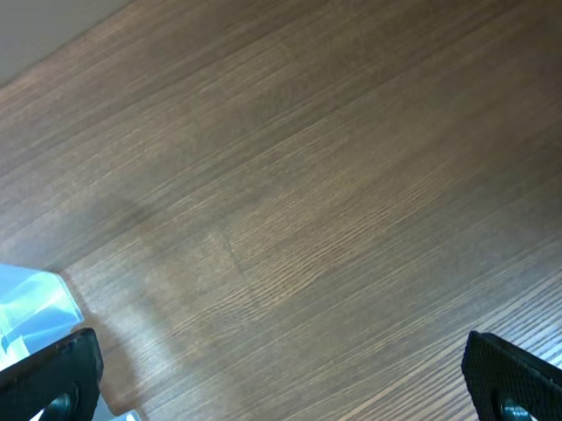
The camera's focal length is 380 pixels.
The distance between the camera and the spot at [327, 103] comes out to 16.1 inches.
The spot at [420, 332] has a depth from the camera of 14.1 inches.
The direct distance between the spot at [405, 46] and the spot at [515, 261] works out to 9.9 inches.
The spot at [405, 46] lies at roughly 16.2 inches from the camera.
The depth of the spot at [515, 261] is 14.2 inches.
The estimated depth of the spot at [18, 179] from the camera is 17.0 inches.
